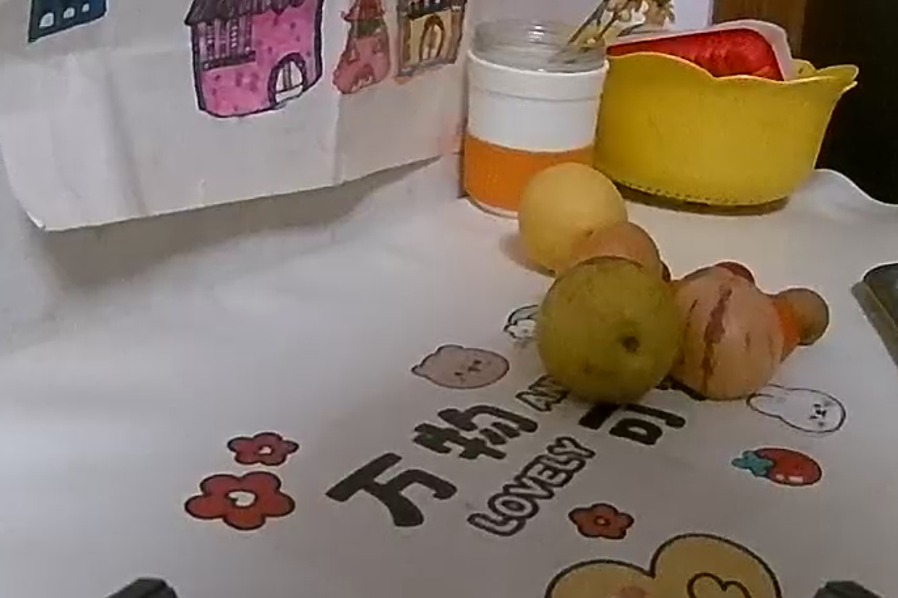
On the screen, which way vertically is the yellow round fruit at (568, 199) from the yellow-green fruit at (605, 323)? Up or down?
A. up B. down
A
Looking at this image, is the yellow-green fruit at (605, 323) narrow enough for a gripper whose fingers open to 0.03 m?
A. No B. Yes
A
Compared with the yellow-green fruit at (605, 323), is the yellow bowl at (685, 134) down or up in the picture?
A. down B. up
B
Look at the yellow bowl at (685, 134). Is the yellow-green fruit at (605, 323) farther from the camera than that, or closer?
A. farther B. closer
B
